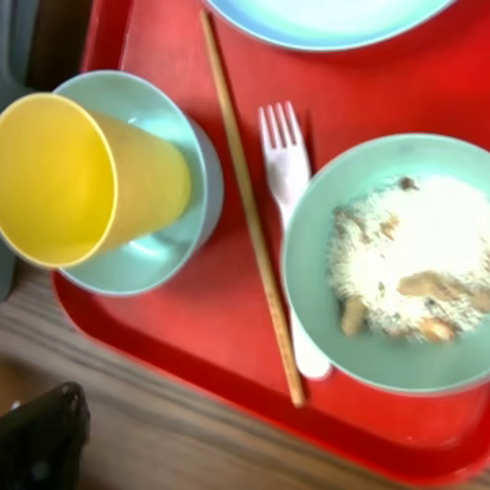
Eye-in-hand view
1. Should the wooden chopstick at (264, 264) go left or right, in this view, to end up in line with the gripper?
right
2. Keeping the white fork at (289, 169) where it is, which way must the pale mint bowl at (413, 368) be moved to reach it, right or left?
left
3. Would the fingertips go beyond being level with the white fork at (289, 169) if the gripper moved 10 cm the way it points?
nope
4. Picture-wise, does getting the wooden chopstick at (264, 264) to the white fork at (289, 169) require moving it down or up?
up
